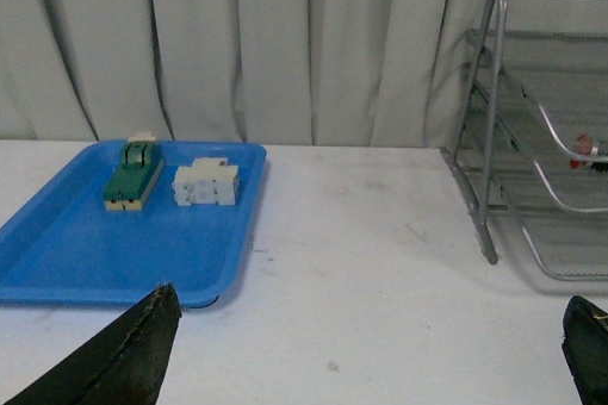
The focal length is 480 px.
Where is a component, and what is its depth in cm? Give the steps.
Position in the image: (205, 185)
Edge pixels: (173, 182), (239, 182)
Apparent size = 239 - 173 = 66 px
Actual size ~ 8.0 cm
Distance = focal length * actual size / apparent size = 480 * 8.0 / 66 = 58.2 cm
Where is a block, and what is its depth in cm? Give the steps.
Position in the image: (135, 174)
Edge pixels: (117, 167), (154, 184)
Apparent size = sqrt((154 - 117)**2 + (184 - 167)**2) = 41 px
Actual size ~ 5.4 cm
Distance = focal length * actual size / apparent size = 480 * 5.4 / 41 = 63.2 cm
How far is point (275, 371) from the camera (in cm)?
40.1
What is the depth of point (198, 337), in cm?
43.0
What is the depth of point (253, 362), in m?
0.41
